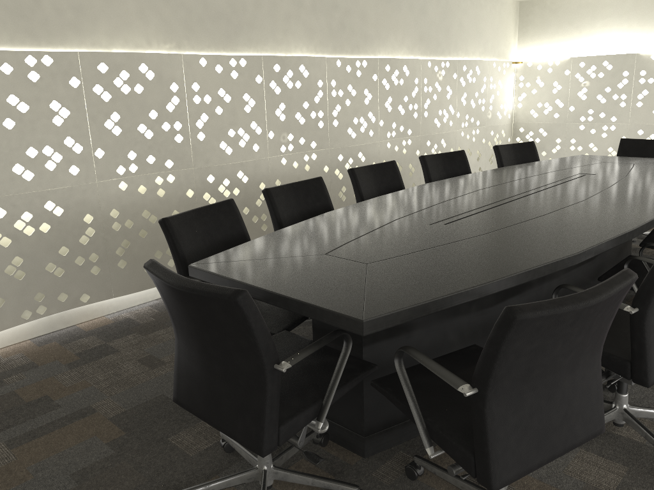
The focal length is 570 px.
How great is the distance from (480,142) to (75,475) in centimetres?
501

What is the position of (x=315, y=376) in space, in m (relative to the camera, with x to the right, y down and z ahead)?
(-0.03, 0.38, 1.63)

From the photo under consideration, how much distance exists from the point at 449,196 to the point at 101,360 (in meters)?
1.83

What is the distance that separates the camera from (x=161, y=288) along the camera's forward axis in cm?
152

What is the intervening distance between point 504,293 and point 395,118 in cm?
292

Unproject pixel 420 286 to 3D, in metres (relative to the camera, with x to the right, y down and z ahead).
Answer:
(0.25, 0.11, 1.54)

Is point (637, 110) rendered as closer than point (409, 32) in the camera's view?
No

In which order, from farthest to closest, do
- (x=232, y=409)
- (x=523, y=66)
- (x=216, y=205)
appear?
(x=523, y=66), (x=216, y=205), (x=232, y=409)

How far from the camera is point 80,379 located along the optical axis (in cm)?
247

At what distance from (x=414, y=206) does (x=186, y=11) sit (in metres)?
1.82

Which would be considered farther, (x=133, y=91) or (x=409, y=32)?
(x=409, y=32)

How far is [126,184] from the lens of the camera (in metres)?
3.16

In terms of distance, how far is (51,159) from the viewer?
2783 millimetres

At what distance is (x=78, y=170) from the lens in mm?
2961

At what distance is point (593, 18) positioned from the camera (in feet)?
18.5

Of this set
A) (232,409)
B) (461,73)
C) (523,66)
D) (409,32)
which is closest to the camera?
(232,409)

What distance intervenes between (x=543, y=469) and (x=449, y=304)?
73 cm

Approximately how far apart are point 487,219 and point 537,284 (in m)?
0.32

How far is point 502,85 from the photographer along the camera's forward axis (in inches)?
236

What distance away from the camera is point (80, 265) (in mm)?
2992

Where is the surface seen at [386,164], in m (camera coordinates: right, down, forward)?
(0.35, -0.48, 3.38)

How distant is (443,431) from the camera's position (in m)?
1.37

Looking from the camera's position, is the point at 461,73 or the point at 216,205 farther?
the point at 461,73
